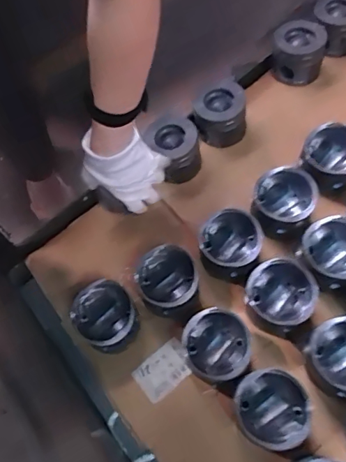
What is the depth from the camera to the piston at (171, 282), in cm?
67.9
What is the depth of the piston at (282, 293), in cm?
64.1
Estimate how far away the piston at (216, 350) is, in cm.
63.3
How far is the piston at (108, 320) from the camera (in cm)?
66.4
